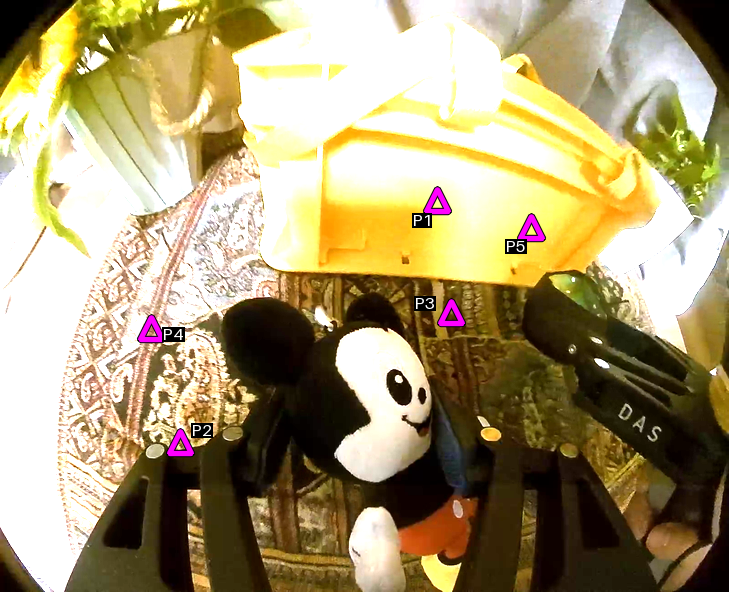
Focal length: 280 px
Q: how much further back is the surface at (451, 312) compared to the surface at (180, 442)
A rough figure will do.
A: Approximately 7 cm.
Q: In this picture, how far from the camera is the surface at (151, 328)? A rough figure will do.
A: I'd estimate 16 cm.
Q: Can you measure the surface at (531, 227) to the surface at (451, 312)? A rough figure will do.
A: The distance is about 9 cm.
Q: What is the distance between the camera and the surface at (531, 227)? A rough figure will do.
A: It's 16 cm away.
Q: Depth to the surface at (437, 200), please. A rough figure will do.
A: The surface at (437, 200) sits about 15 cm away.
